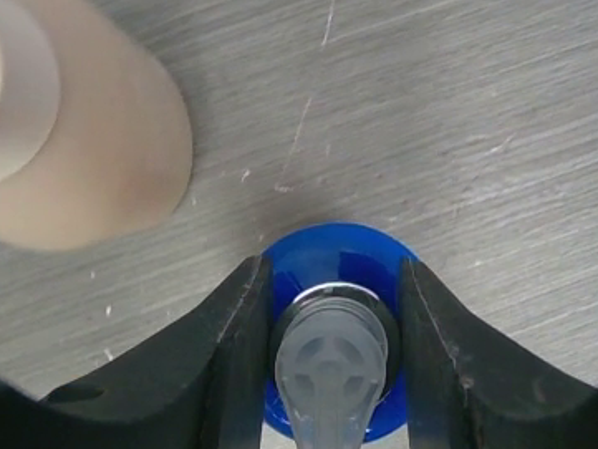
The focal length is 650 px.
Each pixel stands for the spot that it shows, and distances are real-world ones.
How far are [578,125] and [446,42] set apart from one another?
0.237 ft

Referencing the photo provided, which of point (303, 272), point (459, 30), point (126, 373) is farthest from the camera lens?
point (459, 30)

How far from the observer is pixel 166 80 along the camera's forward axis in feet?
0.846

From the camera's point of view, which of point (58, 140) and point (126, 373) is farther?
point (58, 140)

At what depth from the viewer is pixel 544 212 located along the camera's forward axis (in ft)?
0.959

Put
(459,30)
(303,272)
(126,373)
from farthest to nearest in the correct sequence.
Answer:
1. (459,30)
2. (303,272)
3. (126,373)

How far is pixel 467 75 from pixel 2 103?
21.1 centimetres

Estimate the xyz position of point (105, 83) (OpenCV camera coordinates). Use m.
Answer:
(-0.052, -0.038, 0.177)

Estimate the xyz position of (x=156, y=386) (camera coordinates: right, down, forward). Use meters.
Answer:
(-0.017, 0.019, 0.080)

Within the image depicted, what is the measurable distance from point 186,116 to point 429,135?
0.108 metres

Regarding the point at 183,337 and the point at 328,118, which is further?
the point at 328,118

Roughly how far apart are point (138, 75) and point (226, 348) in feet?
0.449

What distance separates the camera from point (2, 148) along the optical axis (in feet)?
0.474

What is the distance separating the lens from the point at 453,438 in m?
0.075

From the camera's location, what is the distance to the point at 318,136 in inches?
11.52

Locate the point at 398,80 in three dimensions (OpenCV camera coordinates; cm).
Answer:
(4.5, -6.5, 29.0)

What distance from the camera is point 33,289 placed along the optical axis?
29.9cm

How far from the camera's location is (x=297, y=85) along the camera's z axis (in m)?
0.291

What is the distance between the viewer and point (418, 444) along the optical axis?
111 millimetres

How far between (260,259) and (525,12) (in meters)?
0.208

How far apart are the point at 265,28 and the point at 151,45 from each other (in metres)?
0.051

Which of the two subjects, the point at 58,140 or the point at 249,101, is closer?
the point at 58,140

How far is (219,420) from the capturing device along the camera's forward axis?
9.0 centimetres
